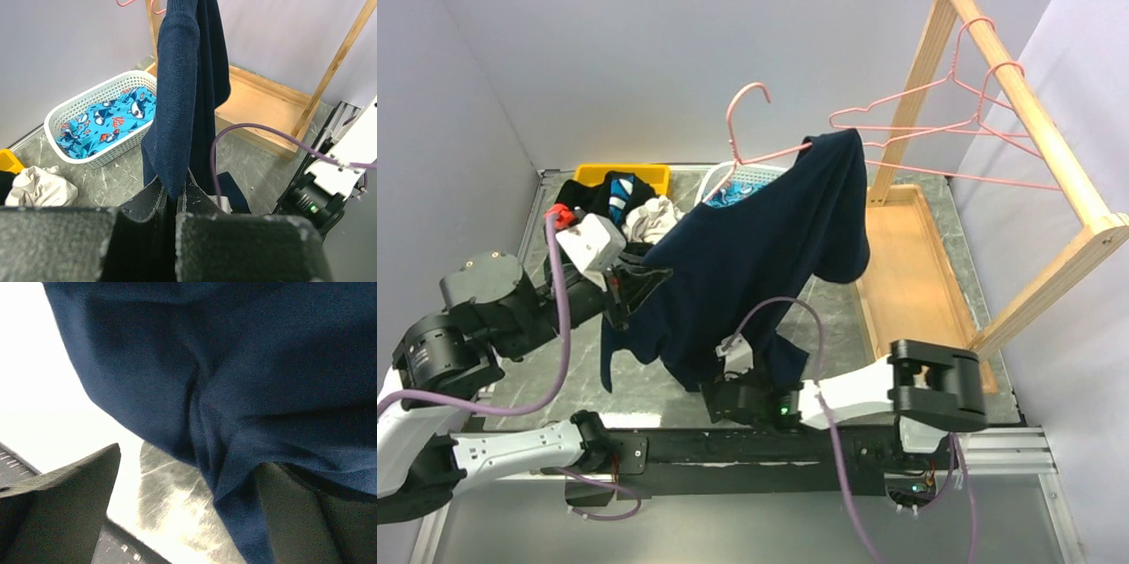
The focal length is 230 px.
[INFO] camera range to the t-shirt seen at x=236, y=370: 134mm
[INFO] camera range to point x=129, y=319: 144mm
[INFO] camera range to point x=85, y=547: 102mm
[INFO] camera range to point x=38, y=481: 86mm
